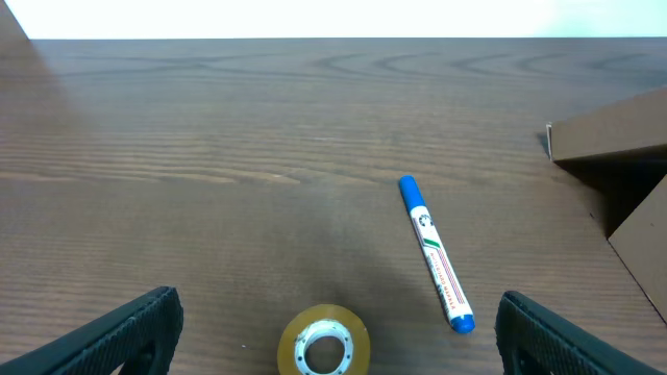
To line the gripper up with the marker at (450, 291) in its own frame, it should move 8 cm right and 9 cm down.
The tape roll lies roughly 13 cm from the fingertips.
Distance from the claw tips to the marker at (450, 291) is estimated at 16 cm.
